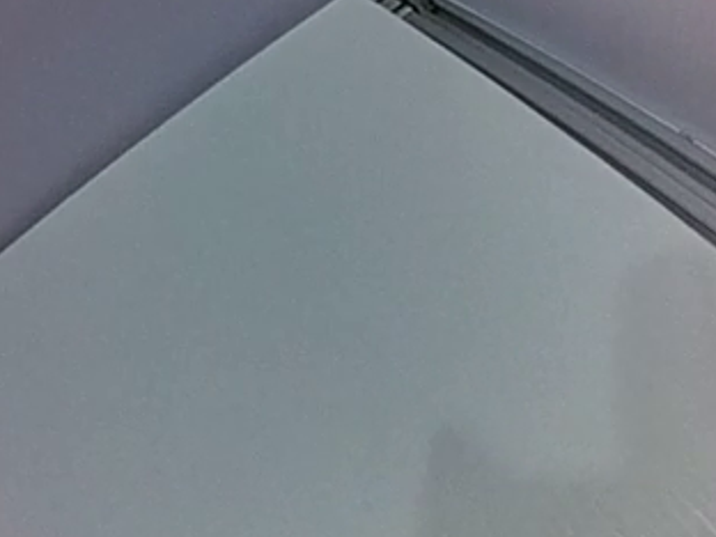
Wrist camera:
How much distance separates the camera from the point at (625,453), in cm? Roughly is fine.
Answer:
26
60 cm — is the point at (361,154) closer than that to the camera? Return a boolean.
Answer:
True
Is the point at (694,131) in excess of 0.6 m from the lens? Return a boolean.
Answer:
False
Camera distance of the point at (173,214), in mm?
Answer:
488
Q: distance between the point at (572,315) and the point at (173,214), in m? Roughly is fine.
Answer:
0.28
